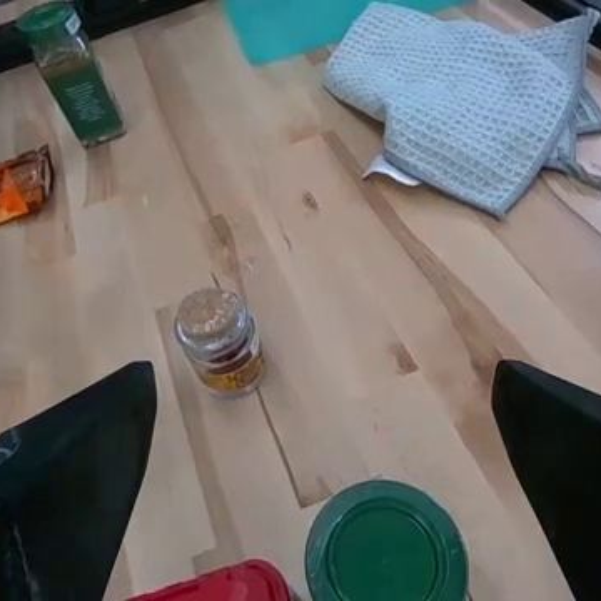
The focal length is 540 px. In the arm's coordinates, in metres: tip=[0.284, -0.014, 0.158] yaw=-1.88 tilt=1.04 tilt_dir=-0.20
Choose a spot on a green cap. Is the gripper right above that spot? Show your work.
Green cap: pixel (386, 553)
Spot straight below the gripper: (366, 494)
Error right in the picture: about 0.003 m
Error up in the picture: about -0.017 m
Picture right, in the arm's axes = (cos(yaw), sin(yaw)) = (cos(-1.88), sin(-1.88)) = (-0.304, -0.953)
Picture up, in the arm's axes = (-sin(yaw), cos(yaw)) = (0.953, -0.304)
Move = error right * picture right + error up * picture up = 0.003 * (-0.304, -0.953) + (-0.017) * (0.953, -0.304) = (-0.017, 0.002) m
Goal = tip + move = (0.284, -0.014) + (-0.017, 0.002) = (0.267, -0.012) m
Length of the move = sqrt((-0.017)^2 + 0.002^2) = 0.017 m
Lined up (within 0.02 m)? 0.017 < 0.02, so yes
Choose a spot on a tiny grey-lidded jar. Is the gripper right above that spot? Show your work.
Tiny grey-lidded jar: pixel (216, 334)
Spot straight below the gripper: (366, 494)
Error right in the picture: about -0.069 m
Error up in the picture: about 0.099 m
Picture right, in the arm's axes = (cos(yaw), sin(yaw)) = (cos(-1.88), sin(-1.88)) = (-0.304, -0.953)
Picture up, in the arm's axes = (-sin(yaw), cos(yaw)) = (0.953, -0.304)
Move = error right * picture right + error up * picture up = -0.069 * (-0.304, -0.953) + 0.099 * (0.953, -0.304) = (0.115, 0.036) m
Goal = tip + move = (0.284, -0.014) + (0.115, 0.036) = (0.399, 0.022) m
Length of the move = sqrt(0.115^2 + 0.036^2) = 0.121 m
Lined up (within 0.02 m)? 0.121 >= 0.02, so no
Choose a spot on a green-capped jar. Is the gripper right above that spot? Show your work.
Green-capped jar: pixel (90, 101)
Spot straight below the gripper: (366, 494)
Error right in the picture: about -0.203 m
Error up in the picture: about 0.355 m
Picture right, in the arm's axes = (cos(yaw), sin(yaw)) = (cos(-1.88), sin(-1.88)) = (-0.304, -0.953)
Picture up, in the arm's axes = (-sin(yaw), cos(yaw)) = (0.953, -0.304)
Move = error right * picture right + error up * picture up = -0.203 * (-0.304, -0.953) + 0.355 * (0.953, -0.304) = (0.400, 0.086) m
Goal = tip + move = (0.284, -0.014) + (0.400, 0.086) = (0.684, 0.072) m
Length of the move = sqrt(0.400^2 + 0.086^2) = 0.409 m
Lined up (within 0.02 m)? 0.409 >= 0.02, so no
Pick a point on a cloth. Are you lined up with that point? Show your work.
Cloth: pixel (479, 99)
Spot straight below the gripper: (366, 494)
Error right in the picture: about 0.102 m
Error up in the picture: about 0.299 m
Picture right, in the arm's axes = (cos(yaw), sin(yaw)) = (cos(-1.88), sin(-1.88)) = (-0.304, -0.953)
Picture up, in the arm's axes = (-sin(yaw), cos(yaw)) = (0.953, -0.304)
Move = error right * picture right + error up * picture up = 0.102 * (-0.304, -0.953) + 0.299 * (0.953, -0.304) = (0.254, -0.188) m
Goal = tip + move = (0.284, -0.014) + (0.254, -0.188) = (0.538, -0.202) m
Length of the move = sqrt(0.254^2 + (-0.188)^2) = 0.316 m
Lined up (within 0.02 m)? 0.316 >= 0.02, so no
